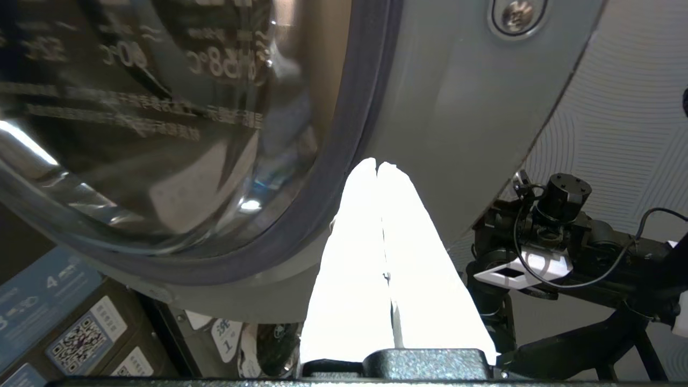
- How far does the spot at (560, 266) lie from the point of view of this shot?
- Depth: 528 mm.
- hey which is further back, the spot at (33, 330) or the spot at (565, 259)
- Farther: the spot at (565, 259)
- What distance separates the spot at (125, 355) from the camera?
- The depth is 599 mm.
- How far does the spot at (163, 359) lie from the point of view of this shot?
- Looks like 708 mm.
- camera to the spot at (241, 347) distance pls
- It's roughly 896 mm from the lens.
